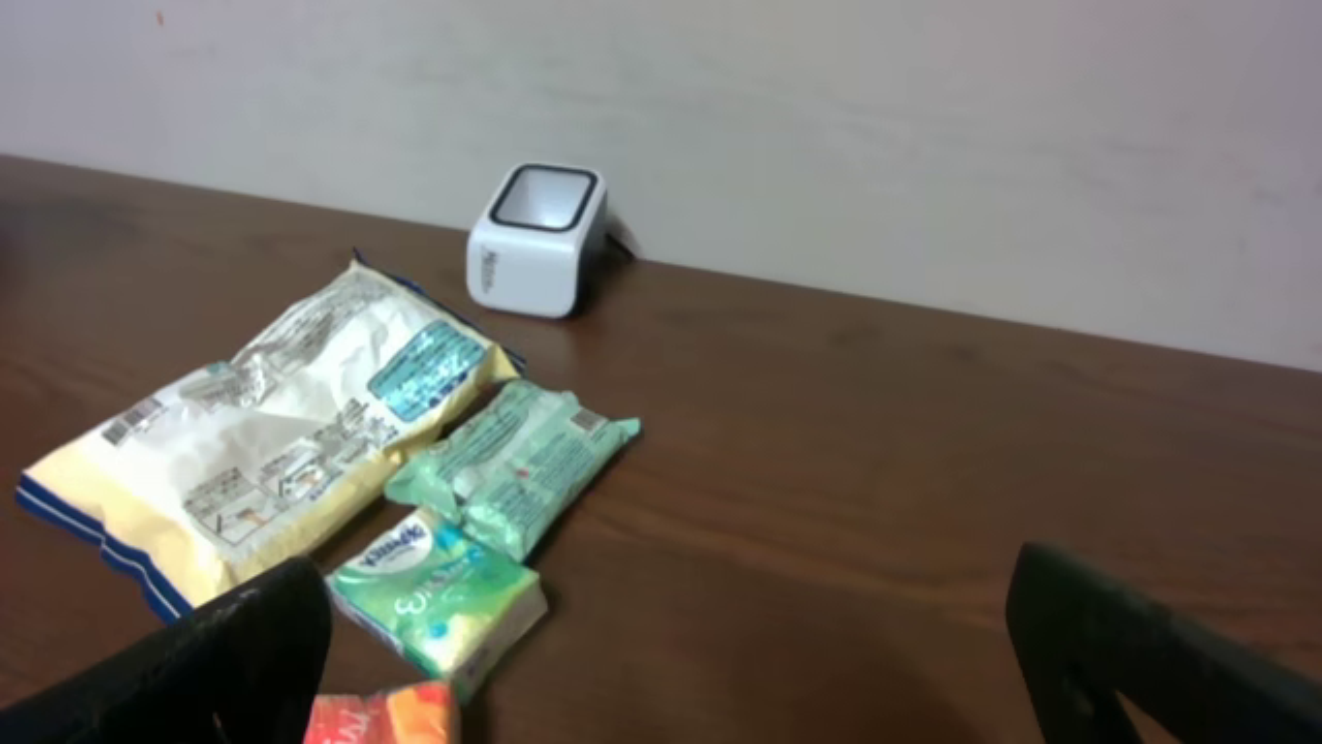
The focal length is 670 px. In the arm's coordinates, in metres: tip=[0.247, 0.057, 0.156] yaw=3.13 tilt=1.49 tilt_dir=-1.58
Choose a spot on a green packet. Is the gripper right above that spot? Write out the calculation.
Green packet: pixel (502, 474)
Going straight down, the gripper lands: below the picture
Error right in the picture ≈ -0.067 m
Error up in the picture ≈ 0.188 m
Picture right, in the arm's axes = (cos(yaw), sin(yaw)) = (cos(3.13), sin(3.13)) = (-1.000, 0.012)
Picture up, in the arm's axes = (-sin(yaw), cos(yaw)) = (-0.012, -1.000)
Move = error right × picture right + error up × picture up = -0.067 × (-1.000, 0.012) + 0.188 × (-0.012, -1.000) = (0.065, -0.189) m
Target = tip + move = (0.247, 0.057) + (0.065, -0.189) = (0.312, -0.132) m
Distance to move = √(0.065² + (-0.189)²) = 0.200 m
Lined up (within 0.02 m)? 0.200 ≥ 0.02, so no
